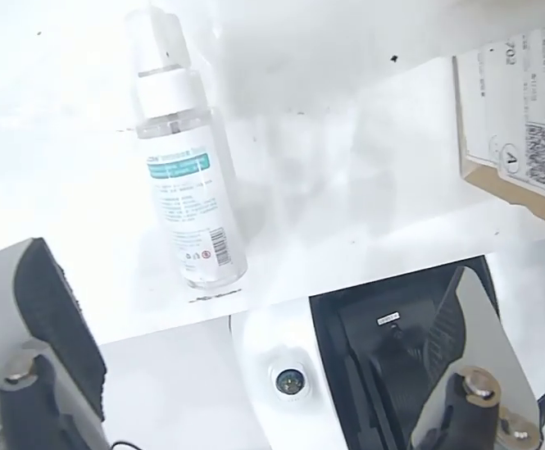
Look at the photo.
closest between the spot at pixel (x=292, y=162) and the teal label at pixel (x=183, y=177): The teal label at pixel (x=183, y=177)
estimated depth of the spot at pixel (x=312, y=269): 267 mm
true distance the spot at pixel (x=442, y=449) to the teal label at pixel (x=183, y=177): 159 mm
